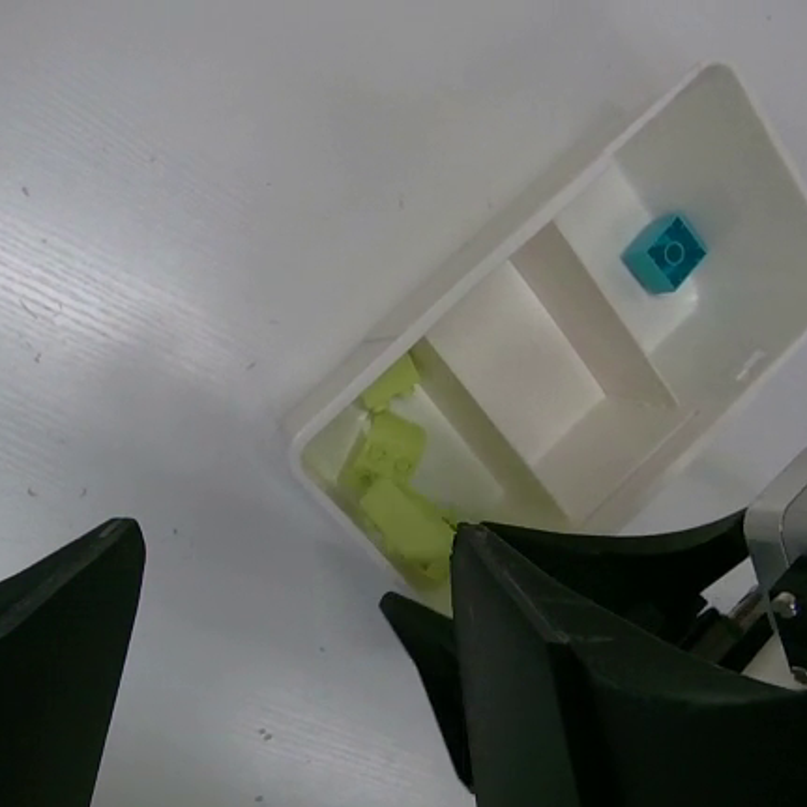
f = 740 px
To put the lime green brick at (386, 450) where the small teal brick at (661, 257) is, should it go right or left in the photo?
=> right
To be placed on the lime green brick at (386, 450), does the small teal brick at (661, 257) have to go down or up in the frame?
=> down
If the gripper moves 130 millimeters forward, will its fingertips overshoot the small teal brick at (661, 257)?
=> no
